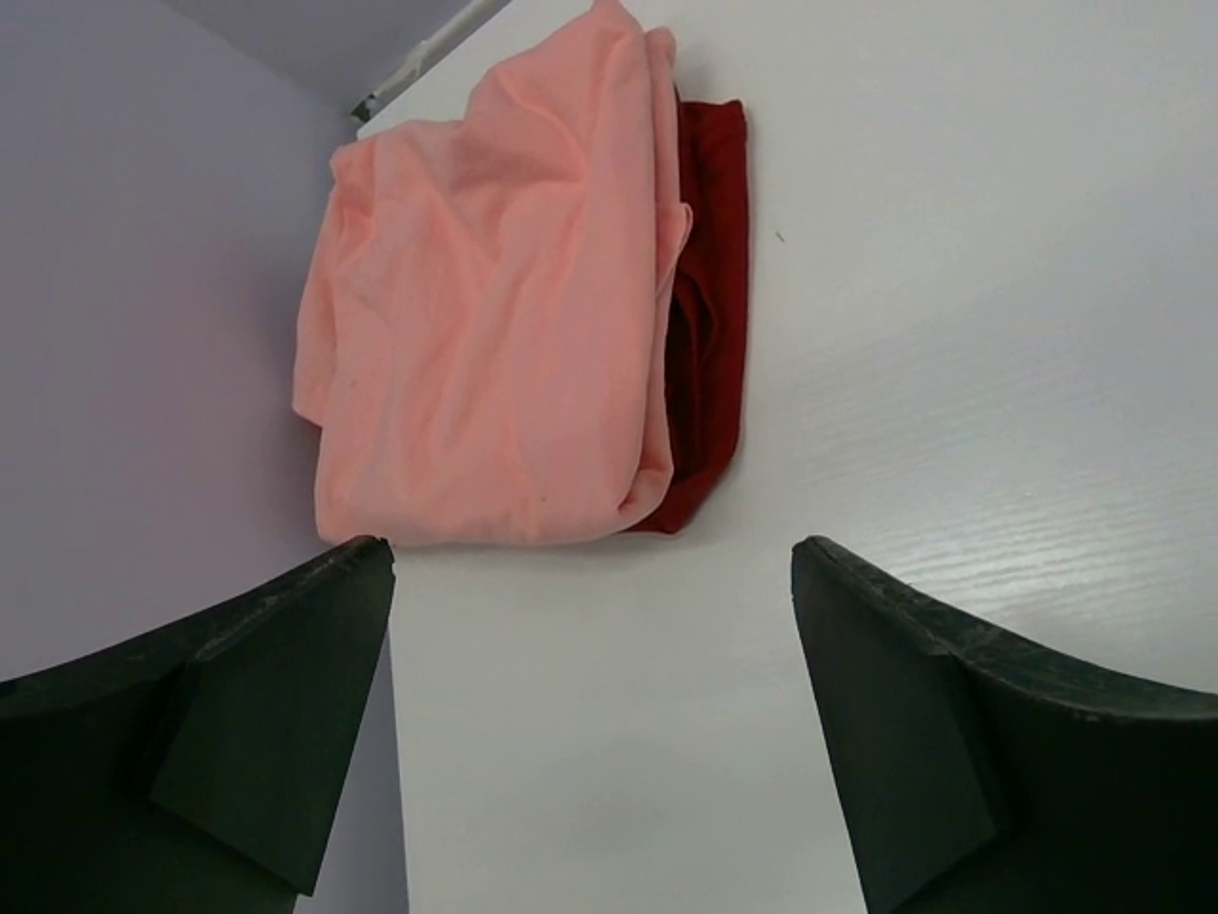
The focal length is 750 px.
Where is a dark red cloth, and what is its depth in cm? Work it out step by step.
Pixel: (708, 322)
Edge pixels: (681, 527), (728, 103)
Span in pixels = sqrt((728 - 681)**2 + (527 - 103)**2) = 427 px
True span ~ 19.5 cm
Depth = focal length * true span / span in pixels = 750 * 19.5 / 427 = 34.3 cm
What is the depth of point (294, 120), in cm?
54.1
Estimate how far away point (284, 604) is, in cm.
10.8
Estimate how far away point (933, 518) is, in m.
0.271
